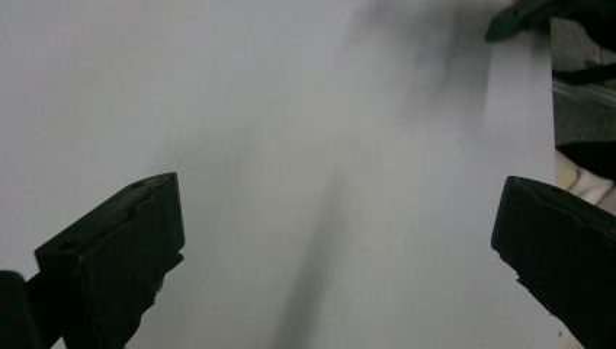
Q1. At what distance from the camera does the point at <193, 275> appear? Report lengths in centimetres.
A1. around 18.2 cm

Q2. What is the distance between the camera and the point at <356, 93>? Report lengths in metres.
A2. around 0.253 m

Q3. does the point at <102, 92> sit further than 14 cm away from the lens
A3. yes

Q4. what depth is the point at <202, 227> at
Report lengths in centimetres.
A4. around 19.4 cm

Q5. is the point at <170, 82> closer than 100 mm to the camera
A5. no

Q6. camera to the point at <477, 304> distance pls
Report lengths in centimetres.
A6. around 19.4 cm

